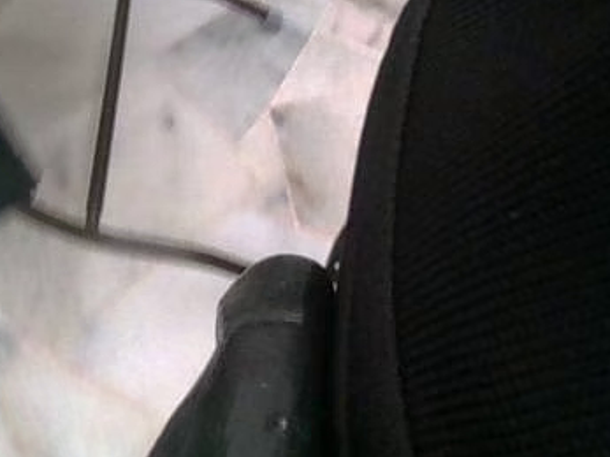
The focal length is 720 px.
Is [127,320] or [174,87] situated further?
[174,87]

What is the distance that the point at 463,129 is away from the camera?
2.42 inches

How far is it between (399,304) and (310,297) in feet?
0.06

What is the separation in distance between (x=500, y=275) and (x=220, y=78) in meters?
1.01

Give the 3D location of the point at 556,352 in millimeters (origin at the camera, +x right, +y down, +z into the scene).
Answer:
(19, 10, 54)

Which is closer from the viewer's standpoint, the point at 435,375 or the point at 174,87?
the point at 435,375

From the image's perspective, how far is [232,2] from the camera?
3.378 ft

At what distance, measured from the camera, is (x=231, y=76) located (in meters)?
1.03

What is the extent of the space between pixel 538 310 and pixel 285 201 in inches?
33.67

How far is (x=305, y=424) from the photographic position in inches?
2.39

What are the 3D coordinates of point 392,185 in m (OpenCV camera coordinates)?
(0.008, -0.004, 0.066)

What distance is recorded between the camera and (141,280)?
88.0cm

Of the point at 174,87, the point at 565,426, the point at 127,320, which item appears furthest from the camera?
the point at 174,87

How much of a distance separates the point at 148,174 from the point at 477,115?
0.93 m

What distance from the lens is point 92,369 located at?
2.725 feet

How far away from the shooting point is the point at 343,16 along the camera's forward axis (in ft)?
3.52

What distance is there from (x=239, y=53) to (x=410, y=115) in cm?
102.6

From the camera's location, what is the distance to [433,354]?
0.191ft

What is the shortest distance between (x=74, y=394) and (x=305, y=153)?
407 millimetres

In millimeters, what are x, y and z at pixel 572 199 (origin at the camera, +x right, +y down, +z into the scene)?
(21, -2, 54)

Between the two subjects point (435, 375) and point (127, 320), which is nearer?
point (435, 375)

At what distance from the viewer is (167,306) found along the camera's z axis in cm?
85.7

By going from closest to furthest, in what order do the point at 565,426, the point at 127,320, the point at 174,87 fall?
the point at 565,426
the point at 127,320
the point at 174,87
